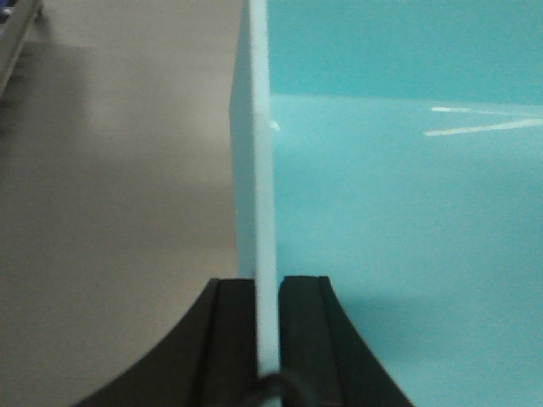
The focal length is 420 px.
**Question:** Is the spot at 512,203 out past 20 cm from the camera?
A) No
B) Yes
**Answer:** B)

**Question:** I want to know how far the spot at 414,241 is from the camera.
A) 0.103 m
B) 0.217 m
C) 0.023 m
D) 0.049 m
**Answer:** B)

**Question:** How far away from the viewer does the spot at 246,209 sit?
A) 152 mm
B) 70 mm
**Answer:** A)

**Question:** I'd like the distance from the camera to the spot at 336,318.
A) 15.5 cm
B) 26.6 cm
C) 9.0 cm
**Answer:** C)

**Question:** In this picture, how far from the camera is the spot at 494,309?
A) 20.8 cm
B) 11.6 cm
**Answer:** A)

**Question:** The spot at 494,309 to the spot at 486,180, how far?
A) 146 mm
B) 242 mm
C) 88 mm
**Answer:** C)

